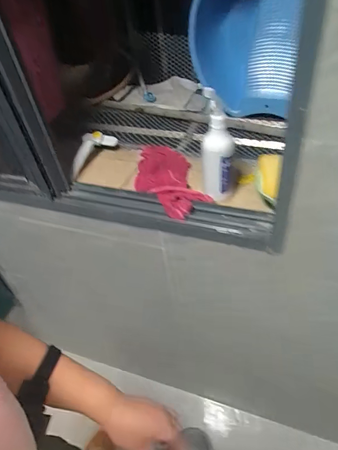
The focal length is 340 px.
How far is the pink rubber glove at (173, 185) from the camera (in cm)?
79.9
